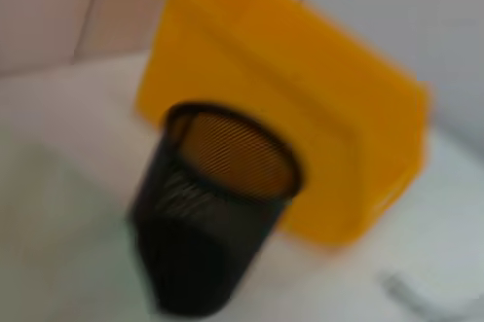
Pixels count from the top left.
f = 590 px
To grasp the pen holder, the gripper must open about 7.7 cm.
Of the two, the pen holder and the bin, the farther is the bin.
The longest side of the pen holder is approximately 11.4 cm.
